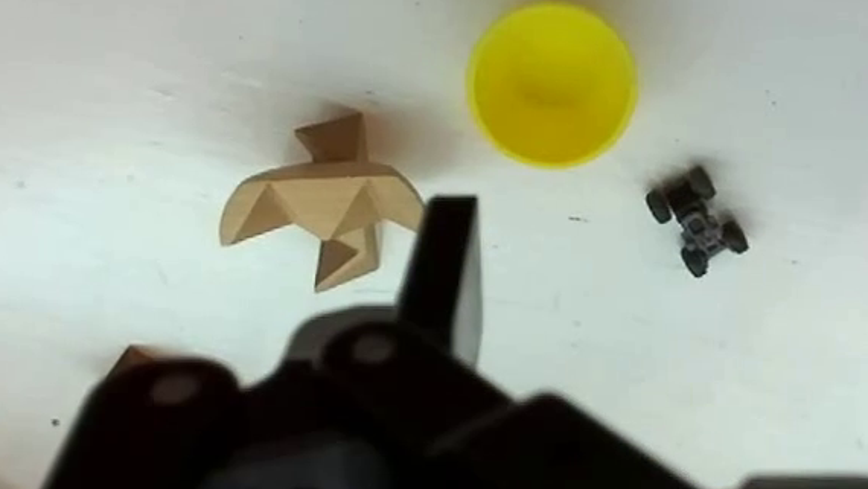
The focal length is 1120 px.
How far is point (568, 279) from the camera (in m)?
0.443
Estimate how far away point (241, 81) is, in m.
0.426
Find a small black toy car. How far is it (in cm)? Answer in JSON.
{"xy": [679, 197], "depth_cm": 42.2}
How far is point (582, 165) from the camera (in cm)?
43.2
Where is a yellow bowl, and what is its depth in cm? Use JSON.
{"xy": [550, 75], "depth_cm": 39.9}
